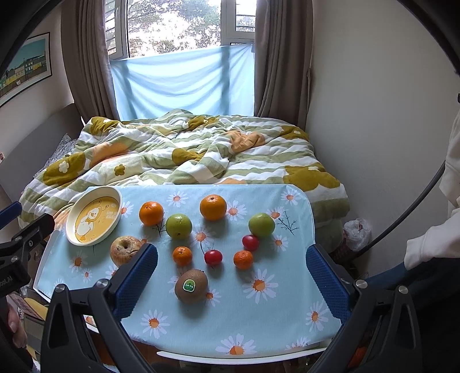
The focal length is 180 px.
> Does the green apple at [178, 226] measure less than 3.3 centimetres from side to side? (yes/no)
No
> How far is the green apple at [178, 226] from where the picture was taken? Write numbers in words.
Thirty-three centimetres
> Given the kiwi and the yellow duck bowl, return the one farther from the camera.
The yellow duck bowl
> The wrinkly brownish apple at [124, 248] and the kiwi at [191, 285]: distance? Write numbers in words.
Fourteen centimetres
